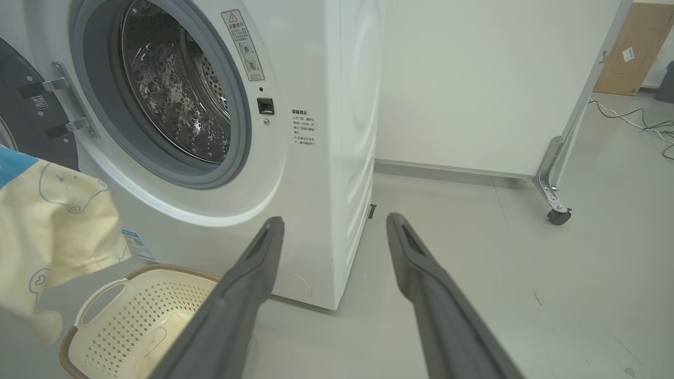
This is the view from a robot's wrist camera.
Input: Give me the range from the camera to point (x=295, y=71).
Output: Approximately 29.4 cm.
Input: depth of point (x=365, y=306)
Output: Approximately 60.1 cm.
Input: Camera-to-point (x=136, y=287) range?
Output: Approximately 52.5 cm.
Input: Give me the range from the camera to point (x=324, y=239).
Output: Approximately 43.6 cm.
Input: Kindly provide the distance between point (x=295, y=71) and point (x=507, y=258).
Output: Approximately 72.9 cm.
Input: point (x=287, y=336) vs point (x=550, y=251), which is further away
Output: Point (x=550, y=251).
